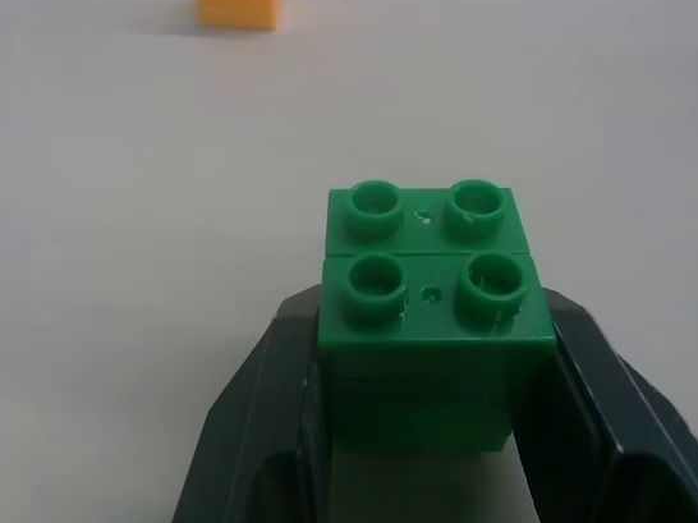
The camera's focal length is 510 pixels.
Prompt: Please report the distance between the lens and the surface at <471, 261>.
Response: Roughly 2.8 in.

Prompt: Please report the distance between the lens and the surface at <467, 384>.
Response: Roughly 2.9 in.

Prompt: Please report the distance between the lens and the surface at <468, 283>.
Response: Roughly 2.7 in.

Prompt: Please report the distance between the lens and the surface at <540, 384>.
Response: Roughly 2.9 in.

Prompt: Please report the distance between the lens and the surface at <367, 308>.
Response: Roughly 2.6 in.

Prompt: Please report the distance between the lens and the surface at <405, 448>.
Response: Roughly 3.3 in.

